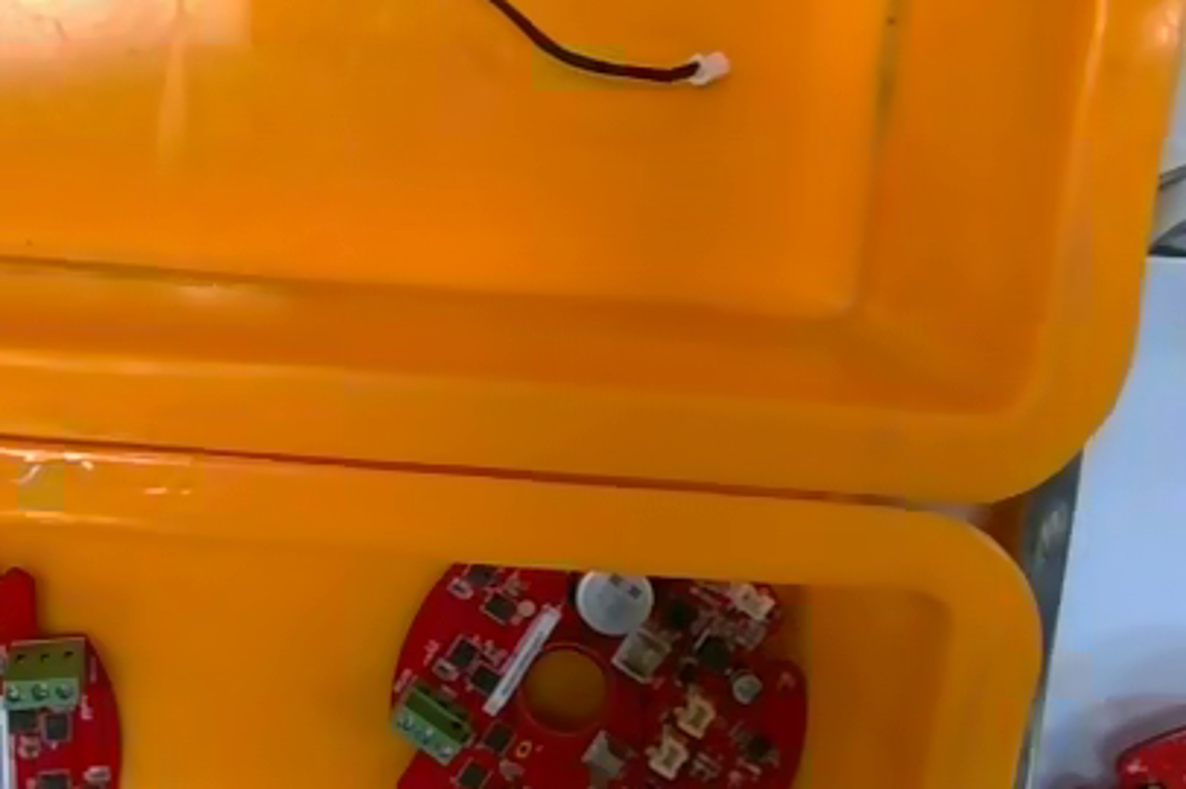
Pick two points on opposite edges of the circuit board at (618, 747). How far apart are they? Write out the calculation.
Actual span ≈ 8.9 cm
Edges: (400, 732), (800, 761)
Span in the image = √((800 − 400)² + (761 − 732)²) = 401 px
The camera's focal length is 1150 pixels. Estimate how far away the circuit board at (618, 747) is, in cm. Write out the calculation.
Depth = focal length × actual span ÷ span in the image = 1150 × 8.9 ÷ 401 = 25.5 cm
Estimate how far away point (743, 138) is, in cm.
24.8
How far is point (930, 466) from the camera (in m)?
0.191
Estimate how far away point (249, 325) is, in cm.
21.1
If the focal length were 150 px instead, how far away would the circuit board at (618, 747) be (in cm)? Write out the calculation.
Depth = focal length × actual span ÷ span in the image = 150 × 8.9 ÷ 401 = 3.3 cm
